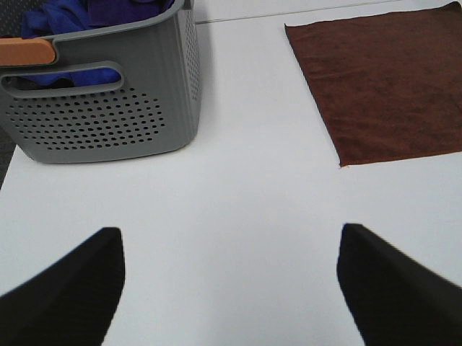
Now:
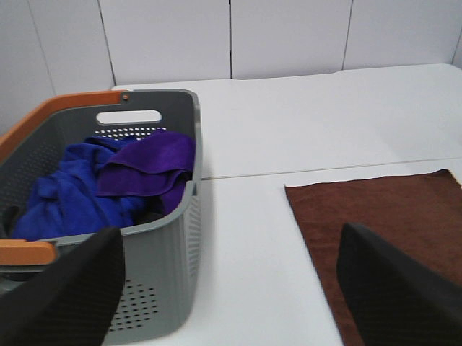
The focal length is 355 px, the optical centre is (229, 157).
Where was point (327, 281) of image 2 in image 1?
[324, 106]
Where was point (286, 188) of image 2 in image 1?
[286, 27]
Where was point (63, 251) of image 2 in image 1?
[61, 50]
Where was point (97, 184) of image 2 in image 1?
[88, 14]
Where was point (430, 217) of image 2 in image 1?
[433, 47]
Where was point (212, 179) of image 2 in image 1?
[209, 22]
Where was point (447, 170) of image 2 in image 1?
[457, 3]
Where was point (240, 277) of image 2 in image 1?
[240, 106]
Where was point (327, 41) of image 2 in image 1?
out of view
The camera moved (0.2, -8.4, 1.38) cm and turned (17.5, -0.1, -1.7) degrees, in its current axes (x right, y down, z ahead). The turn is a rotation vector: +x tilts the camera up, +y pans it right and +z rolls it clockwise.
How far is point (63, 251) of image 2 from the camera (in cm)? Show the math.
In image 1: (61, 50)
Lens distortion: small
Without the rotation = (61, 50) rotated by (-17.5, 0.1, 1.7) degrees = (71, 157)
Disparity in y = 157 − 251 = -94 px
Pixels from centre = 157 − 157 = 0 px
Depth = (focal length × move down − pixels from centre × move ahead) ÷ disparity = (355 × (-8.4) − 0 × 1.38) ÷ (-94) = (-2982 − 0) ÷ (-94) = -2982 ÷ (-94) = 31.7 cm
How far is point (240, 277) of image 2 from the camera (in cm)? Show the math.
In image 1: (240, 106)
Lens distortion: small
Without the rotation = (240, 106) rotated by (-17.5, 0.1, 1.7) degrees = (241, 216)
Disparity in y = 216 − 277 = -61 px
Pixels from centre = 216 − 157 = 59 px
Depth = (focal length × move down − pixels from centre × move ahead) ÷ disparity = (355 × (-8.4) − 59 × 1.38) ÷ (-61) = (-2982 − 81.42) ÷ (-61) = -3063.42 ÷ (-61) = 50.2 cm
